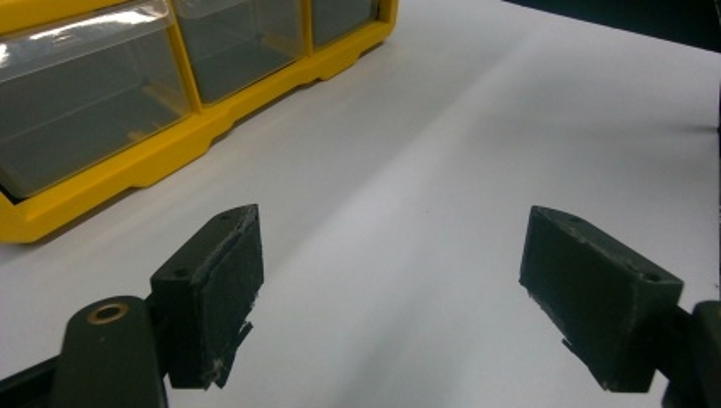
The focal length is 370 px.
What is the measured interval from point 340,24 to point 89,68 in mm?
230

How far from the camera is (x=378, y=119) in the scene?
0.323 meters

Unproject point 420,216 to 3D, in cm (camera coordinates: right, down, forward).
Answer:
(4.1, 0.8, 25.1)

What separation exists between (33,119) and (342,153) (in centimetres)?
18.6

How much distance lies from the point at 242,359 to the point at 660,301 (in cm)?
17.1

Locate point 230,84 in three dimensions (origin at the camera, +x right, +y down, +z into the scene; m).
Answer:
(-0.102, -0.094, 0.287)

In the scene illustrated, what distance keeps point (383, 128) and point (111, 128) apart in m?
0.196

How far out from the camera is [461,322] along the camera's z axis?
20.1cm

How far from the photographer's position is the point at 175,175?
0.264 m

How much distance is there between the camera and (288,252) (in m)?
0.225

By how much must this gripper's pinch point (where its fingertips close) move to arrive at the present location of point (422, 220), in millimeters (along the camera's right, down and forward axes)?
(32, 3, 135)

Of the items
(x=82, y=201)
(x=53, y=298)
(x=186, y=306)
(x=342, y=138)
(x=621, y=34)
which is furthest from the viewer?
(x=621, y=34)

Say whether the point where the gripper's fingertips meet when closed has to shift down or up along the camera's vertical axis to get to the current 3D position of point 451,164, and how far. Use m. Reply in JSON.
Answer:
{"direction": "up", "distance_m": 0.039}

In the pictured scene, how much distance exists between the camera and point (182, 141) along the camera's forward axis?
26.0 cm

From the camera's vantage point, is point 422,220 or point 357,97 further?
point 357,97

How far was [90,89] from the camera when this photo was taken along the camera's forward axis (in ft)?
0.690

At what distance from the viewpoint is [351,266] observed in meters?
0.221

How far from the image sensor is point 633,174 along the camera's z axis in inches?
11.60

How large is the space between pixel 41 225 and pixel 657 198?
1.363 feet

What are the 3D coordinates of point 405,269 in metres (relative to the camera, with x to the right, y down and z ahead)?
(0.027, 0.039, 0.222)

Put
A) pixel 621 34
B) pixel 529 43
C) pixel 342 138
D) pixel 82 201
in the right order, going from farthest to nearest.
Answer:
pixel 621 34 → pixel 529 43 → pixel 342 138 → pixel 82 201

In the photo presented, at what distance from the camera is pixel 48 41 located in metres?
0.176

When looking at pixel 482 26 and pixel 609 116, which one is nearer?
pixel 609 116

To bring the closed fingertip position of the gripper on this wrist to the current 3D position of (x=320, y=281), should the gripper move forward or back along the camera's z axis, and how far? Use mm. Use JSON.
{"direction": "forward", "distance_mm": 99}

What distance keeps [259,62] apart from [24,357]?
24.0 cm

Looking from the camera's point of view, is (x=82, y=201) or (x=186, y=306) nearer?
(x=186, y=306)

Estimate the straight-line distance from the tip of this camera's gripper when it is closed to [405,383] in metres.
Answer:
0.103
